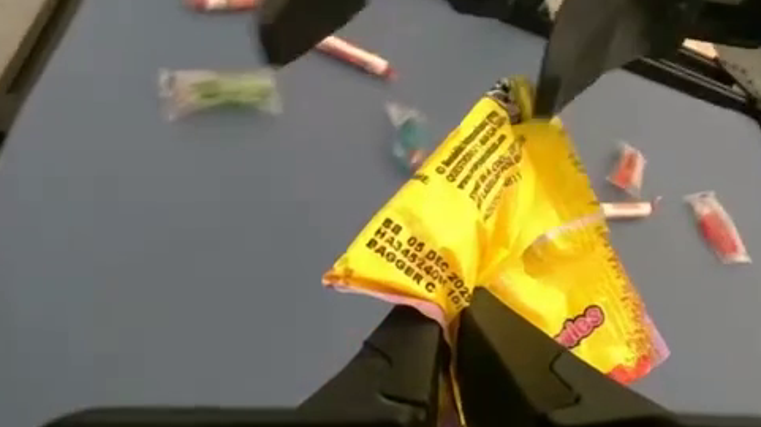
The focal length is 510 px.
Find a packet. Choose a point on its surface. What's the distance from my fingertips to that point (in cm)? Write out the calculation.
Where the fingertips would meet: pixel (451, 297), depth ≈ 10.9 cm
Packet: pixel (195, 89), depth ≈ 31.1 cm
Forward = object depth − fingertip depth = 31.1 − 10.9 = 20.2 cm
Right of the fingertips ≈ -13.6 cm
Down from the fingertips ≈ -9.2 cm
Distance = √(forward² + right² + down²) = √(20.2² + (-13.6)² + (-9.2)²) = 26.0 cm
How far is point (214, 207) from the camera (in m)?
0.289
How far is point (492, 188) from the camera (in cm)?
10.5
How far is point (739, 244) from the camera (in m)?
0.476
